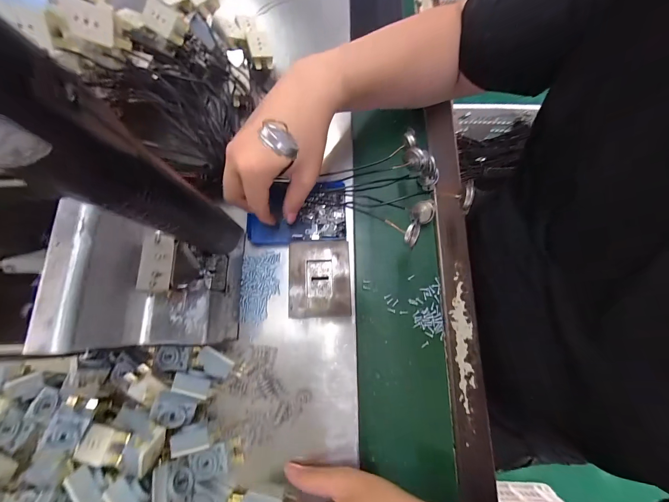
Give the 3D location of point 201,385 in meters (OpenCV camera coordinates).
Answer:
(-0.129, 0.130, 0.272)

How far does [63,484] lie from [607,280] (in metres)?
0.515

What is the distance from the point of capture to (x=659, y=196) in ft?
0.795

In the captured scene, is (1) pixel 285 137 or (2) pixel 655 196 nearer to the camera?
(1) pixel 285 137

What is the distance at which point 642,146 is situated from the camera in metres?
0.239

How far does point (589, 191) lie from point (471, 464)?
0.295m

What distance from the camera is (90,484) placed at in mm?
237

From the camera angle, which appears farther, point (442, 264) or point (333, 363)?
point (442, 264)

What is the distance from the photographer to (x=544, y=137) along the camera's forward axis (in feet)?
0.908

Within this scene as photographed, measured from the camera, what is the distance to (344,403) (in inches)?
11.20

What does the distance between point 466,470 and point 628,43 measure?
0.401 metres

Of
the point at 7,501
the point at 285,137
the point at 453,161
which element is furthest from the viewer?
the point at 453,161

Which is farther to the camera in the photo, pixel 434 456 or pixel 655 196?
pixel 434 456

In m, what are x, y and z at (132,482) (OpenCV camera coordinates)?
(-0.175, 0.200, 0.244)

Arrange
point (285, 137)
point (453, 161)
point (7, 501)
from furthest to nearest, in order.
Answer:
point (453, 161)
point (7, 501)
point (285, 137)

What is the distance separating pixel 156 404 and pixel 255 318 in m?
0.115

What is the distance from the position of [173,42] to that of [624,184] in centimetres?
46.8

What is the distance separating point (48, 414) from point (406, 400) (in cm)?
34.8

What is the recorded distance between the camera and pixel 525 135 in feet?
2.920

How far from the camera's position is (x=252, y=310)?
1.016ft

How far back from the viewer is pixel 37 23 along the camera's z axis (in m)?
0.231

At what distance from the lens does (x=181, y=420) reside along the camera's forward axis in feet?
0.882

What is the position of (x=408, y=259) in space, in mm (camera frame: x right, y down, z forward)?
(91, 10, 343)
